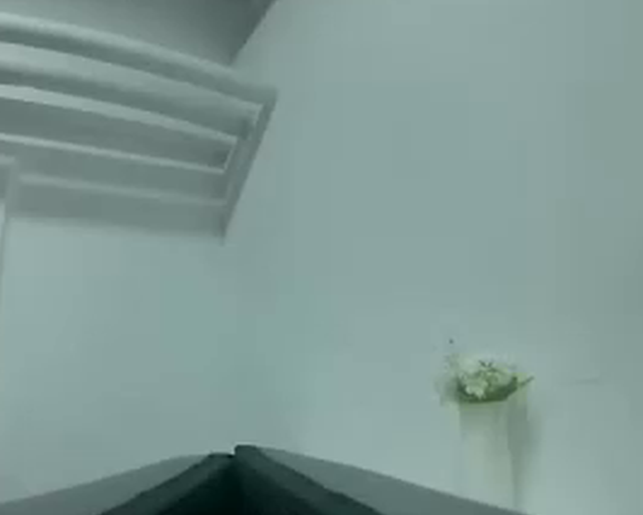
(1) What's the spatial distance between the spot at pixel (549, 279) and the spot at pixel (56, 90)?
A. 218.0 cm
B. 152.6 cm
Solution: B
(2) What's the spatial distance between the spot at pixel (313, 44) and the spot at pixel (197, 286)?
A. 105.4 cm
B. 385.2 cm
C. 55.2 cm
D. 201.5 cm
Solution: A
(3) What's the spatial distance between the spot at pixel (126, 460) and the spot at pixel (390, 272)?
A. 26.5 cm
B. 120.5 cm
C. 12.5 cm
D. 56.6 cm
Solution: B
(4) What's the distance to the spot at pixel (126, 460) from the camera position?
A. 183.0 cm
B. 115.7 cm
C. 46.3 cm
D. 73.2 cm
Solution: B
